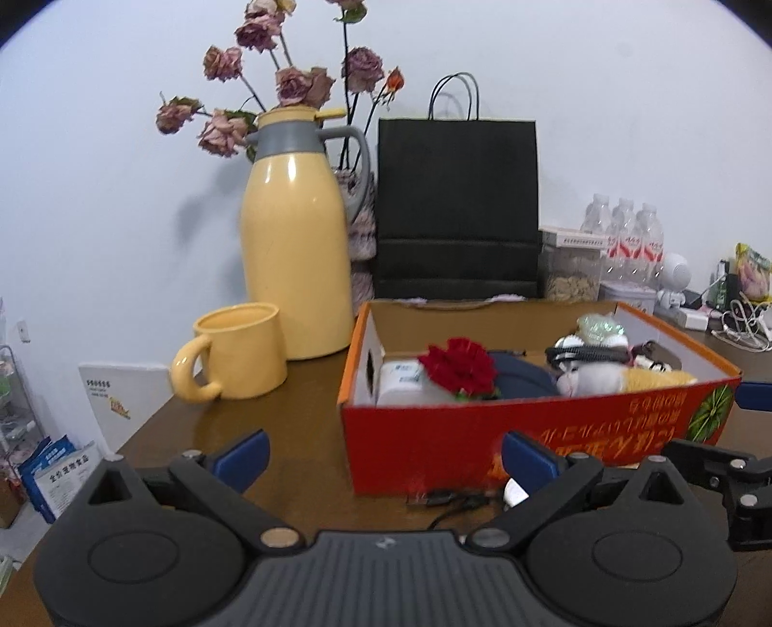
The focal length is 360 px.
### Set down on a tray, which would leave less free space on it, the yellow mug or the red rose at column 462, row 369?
The yellow mug

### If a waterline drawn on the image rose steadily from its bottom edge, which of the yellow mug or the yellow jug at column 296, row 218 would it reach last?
The yellow jug

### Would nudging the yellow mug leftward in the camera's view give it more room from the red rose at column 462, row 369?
Yes

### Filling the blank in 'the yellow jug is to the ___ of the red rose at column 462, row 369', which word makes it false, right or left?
Right

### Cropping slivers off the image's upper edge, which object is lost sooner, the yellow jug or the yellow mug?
The yellow jug

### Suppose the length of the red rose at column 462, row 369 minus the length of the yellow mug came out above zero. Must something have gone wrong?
Yes

